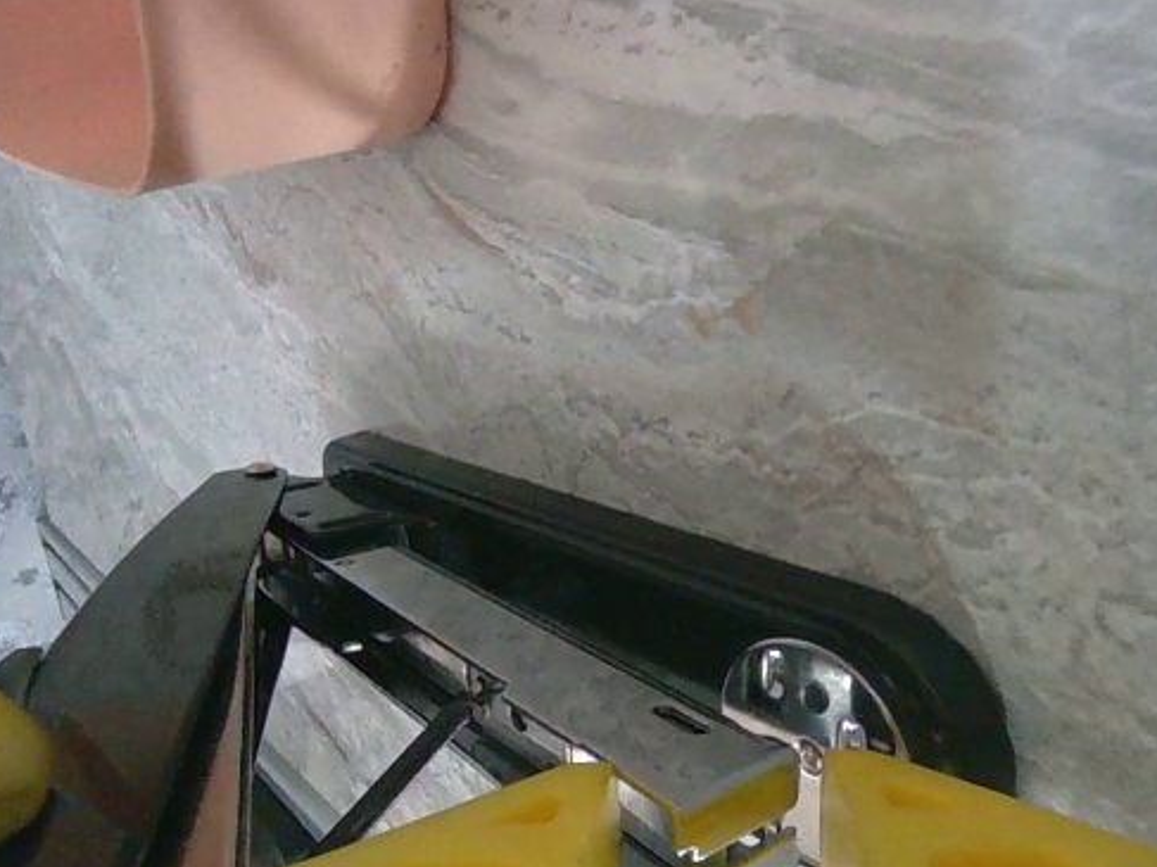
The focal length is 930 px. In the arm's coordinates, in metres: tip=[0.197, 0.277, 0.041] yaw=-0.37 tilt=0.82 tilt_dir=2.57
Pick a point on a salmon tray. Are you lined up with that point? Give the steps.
Salmon tray: pixel (188, 22)
Spot straight below the gripper: (724, 801)
Gap right in the picture ≈ -0.070 m
Gap up in the picture ≈ 0.079 m
Picture right, in the arm's axes = (cos(yaw), sin(yaw)) = (cos(-0.37), sin(-0.37)) = (0.932, -0.362)
Picture up, in the arm's axes = (-sin(yaw), cos(yaw)) = (0.362, 0.932)
Move = gap right × picture right + gap up × picture up = -0.070 × (0.932, -0.362) + 0.079 × (0.362, 0.932) = (-0.037, 0.099) m
New position = tip + move = (0.197, 0.277) + (-0.037, 0.099) = (0.160, 0.376) m
Distance to move = √((-0.037)² + 0.099²) = 0.106 m
Lined up (within 0.02 m)? 0.106 ≥ 0.02, so no
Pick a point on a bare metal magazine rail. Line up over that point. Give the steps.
Bare metal magazine rail: pixel (521, 675)
Spot straight below the gripper: (724, 801)
Gap right in the picture ≈ -0.031 m
Gap up in the picture ≈ 0.003 m
Picture right, in the arm's axes = (cos(yaw), sin(yaw)) = (cos(-0.37), sin(-0.37)) = (0.932, -0.362)
Picture up, in the arm's axes = (-sin(yaw), cos(yaw)) = (0.362, 0.932)
Move = gap right × picture right + gap up × picture up = -0.031 × (0.932, -0.362) + 0.003 × (0.362, 0.932) = (-0.028, 0.014) m
New position = tip + move = (0.197, 0.277) + (-0.028, 0.014) = (0.169, 0.291) m
Distance to move = √((-0.028)² + 0.014²) = 0.031 m
Lined up to begin with (within 0.02 m)? 0.031 ≥ 0.02, so no
